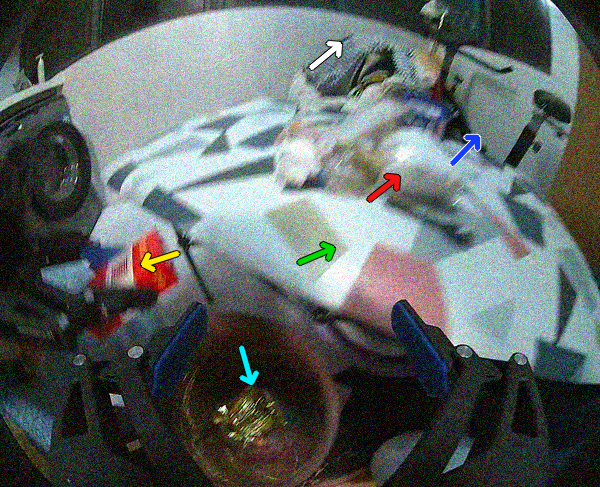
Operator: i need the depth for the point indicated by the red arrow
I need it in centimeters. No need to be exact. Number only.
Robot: 22
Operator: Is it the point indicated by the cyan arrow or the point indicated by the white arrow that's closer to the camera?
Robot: point indicated by the cyan arrow
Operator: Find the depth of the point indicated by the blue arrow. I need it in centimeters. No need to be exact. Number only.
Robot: 95
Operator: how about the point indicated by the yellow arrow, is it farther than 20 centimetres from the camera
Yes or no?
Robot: no
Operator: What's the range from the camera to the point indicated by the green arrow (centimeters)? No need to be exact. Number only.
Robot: 18
